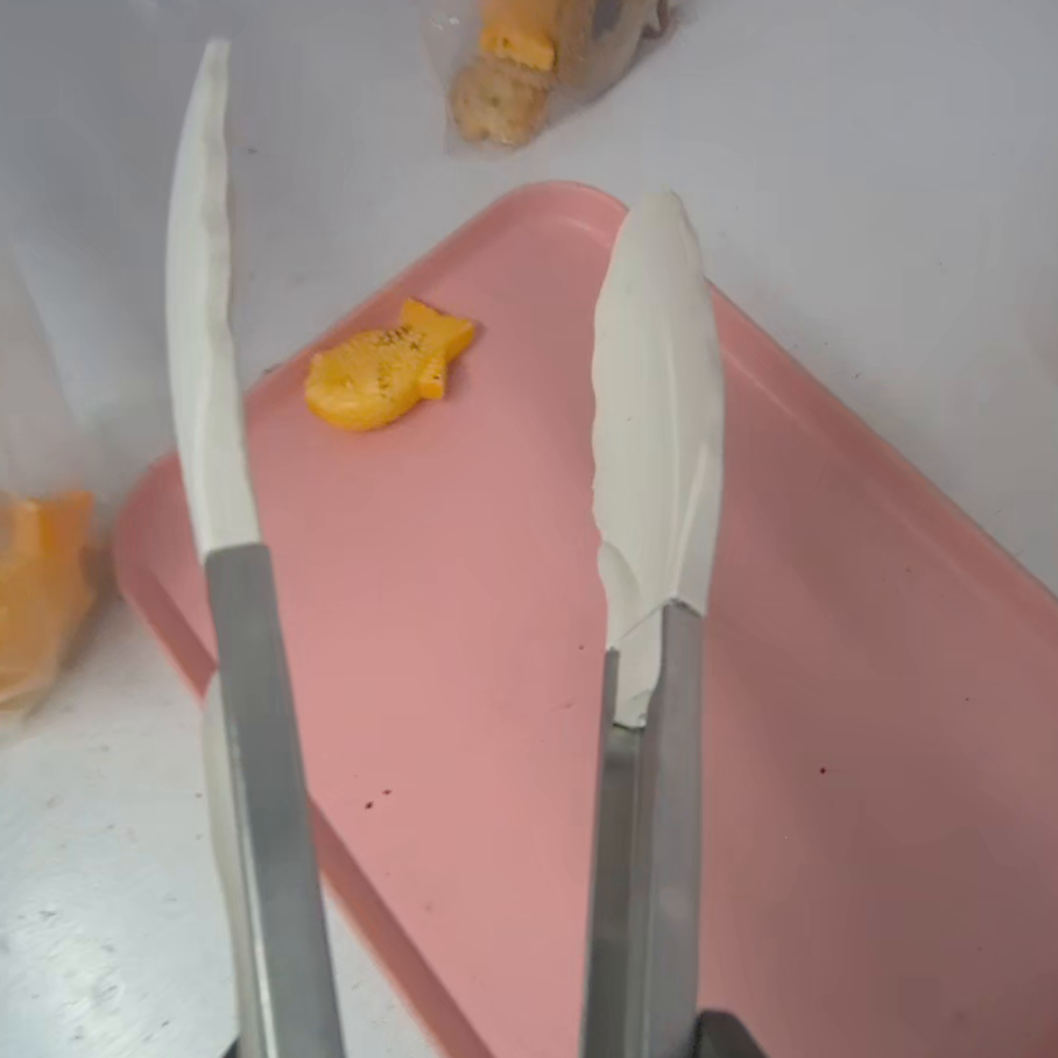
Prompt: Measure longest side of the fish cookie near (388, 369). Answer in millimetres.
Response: Roughly 68 millimetres.

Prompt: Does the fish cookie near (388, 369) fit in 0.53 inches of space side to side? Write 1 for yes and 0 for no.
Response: 0

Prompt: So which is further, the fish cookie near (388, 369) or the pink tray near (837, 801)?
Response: The fish cookie.

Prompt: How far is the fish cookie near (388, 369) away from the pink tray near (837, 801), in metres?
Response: Roughly 0.196 metres.

